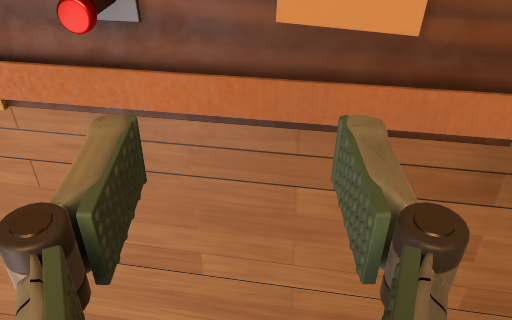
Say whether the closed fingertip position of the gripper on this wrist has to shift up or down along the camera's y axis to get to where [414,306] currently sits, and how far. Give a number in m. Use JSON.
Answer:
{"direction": "down", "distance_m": 0.023}

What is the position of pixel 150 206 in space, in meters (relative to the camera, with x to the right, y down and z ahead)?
(-0.399, 0.176, 1.777)

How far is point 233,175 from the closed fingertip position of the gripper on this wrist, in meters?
1.480

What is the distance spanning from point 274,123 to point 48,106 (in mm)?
289

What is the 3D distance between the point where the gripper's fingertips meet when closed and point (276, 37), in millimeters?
373

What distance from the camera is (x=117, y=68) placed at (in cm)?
52.7

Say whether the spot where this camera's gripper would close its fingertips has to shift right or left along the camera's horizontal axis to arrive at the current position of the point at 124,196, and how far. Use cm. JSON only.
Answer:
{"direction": "left", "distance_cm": 3.0}

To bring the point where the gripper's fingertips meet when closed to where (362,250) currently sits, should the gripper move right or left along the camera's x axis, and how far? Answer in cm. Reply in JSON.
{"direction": "right", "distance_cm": 3.1}

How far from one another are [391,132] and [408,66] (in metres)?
0.080

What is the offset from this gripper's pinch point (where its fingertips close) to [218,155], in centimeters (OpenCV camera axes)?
(-12.1, -1.8, 144.0)

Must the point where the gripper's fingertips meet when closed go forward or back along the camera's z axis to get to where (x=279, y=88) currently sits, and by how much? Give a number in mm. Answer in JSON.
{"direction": "forward", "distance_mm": 362}

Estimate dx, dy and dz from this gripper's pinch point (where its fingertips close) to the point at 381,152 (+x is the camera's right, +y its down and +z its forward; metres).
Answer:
(0.038, -0.005, -0.014)

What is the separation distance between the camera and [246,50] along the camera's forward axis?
0.499 meters

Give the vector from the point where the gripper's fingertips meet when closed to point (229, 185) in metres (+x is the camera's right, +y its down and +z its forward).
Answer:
(-0.088, 0.086, 1.507)

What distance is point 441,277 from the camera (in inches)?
3.90

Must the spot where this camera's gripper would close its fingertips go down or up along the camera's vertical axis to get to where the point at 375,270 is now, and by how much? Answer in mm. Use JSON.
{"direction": "down", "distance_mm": 24}

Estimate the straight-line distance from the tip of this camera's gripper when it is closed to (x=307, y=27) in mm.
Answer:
368

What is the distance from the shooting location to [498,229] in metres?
1.537

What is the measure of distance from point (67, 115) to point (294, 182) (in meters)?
0.804

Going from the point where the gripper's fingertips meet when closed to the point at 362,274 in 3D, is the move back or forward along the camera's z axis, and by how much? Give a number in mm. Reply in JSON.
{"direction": "back", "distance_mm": 20}
